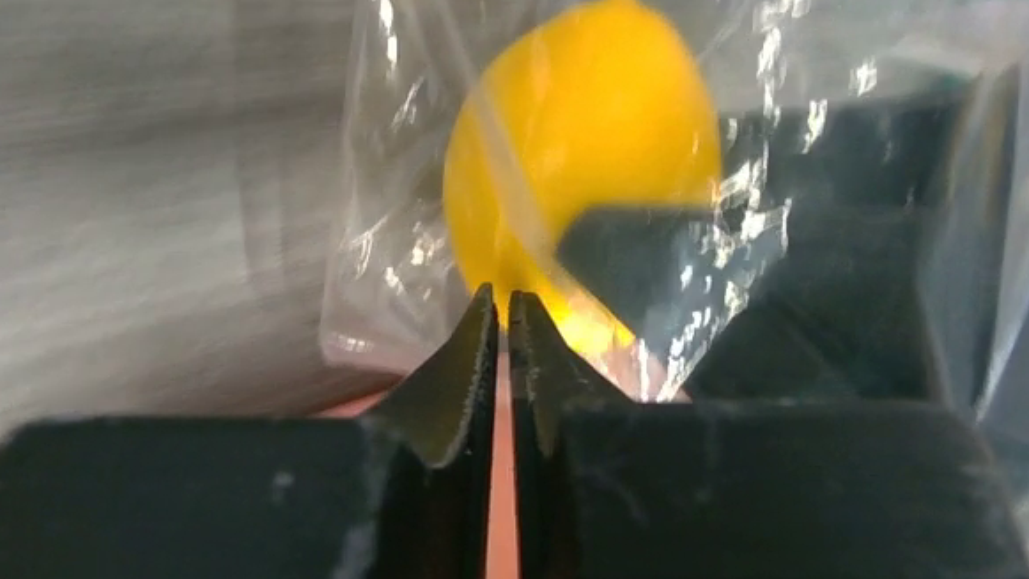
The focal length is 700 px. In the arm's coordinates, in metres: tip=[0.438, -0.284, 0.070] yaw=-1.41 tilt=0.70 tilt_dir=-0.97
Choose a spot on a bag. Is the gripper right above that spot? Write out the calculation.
Bag: at (399, 229)
Where the gripper would land: (470, 266)
Offset right in the picture ≈ 0.000 m
Offset up in the picture ≈ -0.009 m (as if seen from straight overhead; perspective puts the point's pixel above the landing spot)
Picture right, in the arm's axes = (cos(yaw), sin(yaw)) = (cos(-1.41), sin(-1.41)) = (0.160, -0.987)
Picture up, in the arm's axes = (-sin(yaw), cos(yaw)) = (0.987, 0.160)
Move = offset right * picture right + offset up * picture up = 0.000 * (0.160, -0.987) + (-0.009) * (0.987, 0.160) = (-0.009, -0.001) m
New position = tip + move = (0.438, -0.284) + (-0.009, -0.001) = (0.429, -0.285) m
Length of the move = sqrt((-0.009)^2 + (-0.001)^2) = 0.009 m
Lined up (within 0.02 m)? 0.009 < 0.02, so yes
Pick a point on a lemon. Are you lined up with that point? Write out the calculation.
Lemon: at (576, 140)
Where the gripper would land: (470, 266)
Offset right in the picture ≈ 0.022 m
Offset up in the picture ≈ 0.028 m
Picture right, in the arm's axes = (cos(yaw), sin(yaw)) = (cos(-1.41), sin(-1.41)) = (0.160, -0.987)
Picture up, in the arm's axes = (-sin(yaw), cos(yaw)) = (0.987, 0.160)
Move = offset right * picture right + offset up * picture up = 0.022 * (0.160, -0.987) + 0.028 * (0.987, 0.160) = (0.031, -0.017) m
New position = tip + move = (0.438, -0.284) + (0.031, -0.017) = (0.469, -0.301) m
Length of the move = sqrt(0.031^2 + (-0.017)^2) = 0.035 m
Lined up (within 0.02 m)? 0.035 >= 0.02, so no
